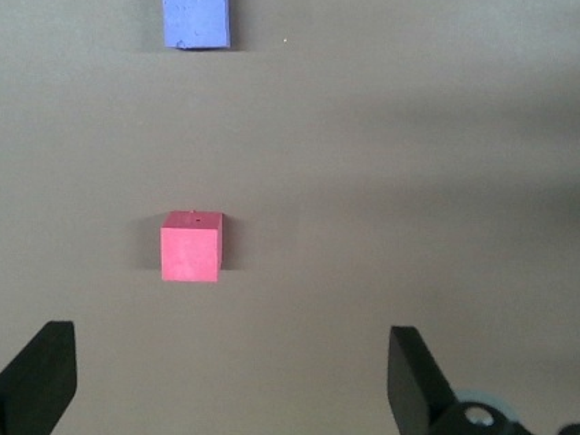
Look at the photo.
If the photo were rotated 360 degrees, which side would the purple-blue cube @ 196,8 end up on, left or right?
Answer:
left
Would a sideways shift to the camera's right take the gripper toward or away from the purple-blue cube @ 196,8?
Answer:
away from
